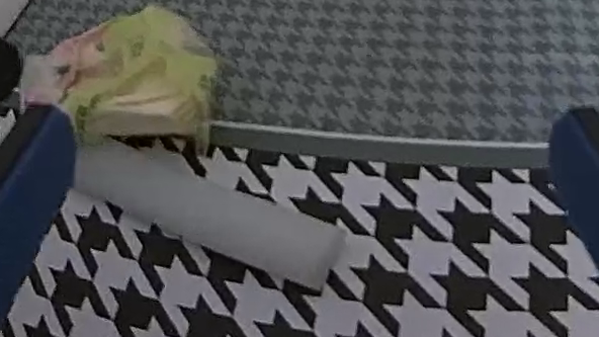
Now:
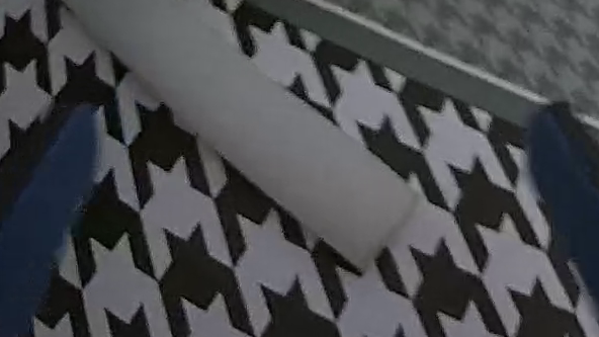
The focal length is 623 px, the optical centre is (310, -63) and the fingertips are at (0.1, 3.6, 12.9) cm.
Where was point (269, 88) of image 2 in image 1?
[222, 193]
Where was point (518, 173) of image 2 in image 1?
[417, 196]
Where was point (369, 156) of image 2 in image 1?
[303, 216]
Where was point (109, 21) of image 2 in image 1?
[102, 182]
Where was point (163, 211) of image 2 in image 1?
[173, 293]
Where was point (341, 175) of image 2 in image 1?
[285, 234]
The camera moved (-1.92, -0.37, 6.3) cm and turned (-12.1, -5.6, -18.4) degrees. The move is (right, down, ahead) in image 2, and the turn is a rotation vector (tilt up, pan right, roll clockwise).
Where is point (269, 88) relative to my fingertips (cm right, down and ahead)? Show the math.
In image 1: (222, 193)
Lens distortion: too large to triangulate
Estimated depth ≈ 14.2 cm
Right of the camera = (x − centre x) × depth / focal length = (269 − 310) × 14.2 / 623 = -0.9 cm
Down from the camera = (y − centre y) × depth / focal length = (88 − (-63)) × 14.2 / 623 = 3.4 cm
Offset = (right, down, depth) − fingertips = (-0.9, 3.4, 14.2) − (0.1, 3.6, 12.9) = (-1.0, -0.2, 1.3) cm
Between the fingers? maybe
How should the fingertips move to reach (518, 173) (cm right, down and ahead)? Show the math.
In image 1: (417, 196)
Lens distortion: too large to triangulate
Estimated depth ≈ 13.7 cm
Right of the camera ≈ 5.0 cm
Down from the camera ≈ 5.7 cm
Offset = (right, down, depth) − fingertips = (5.0, 5.7, 13.7) − (0.1, 3.6, 12.9) = (4.9, 2.1, 0.8) cm
Between the fingers? no
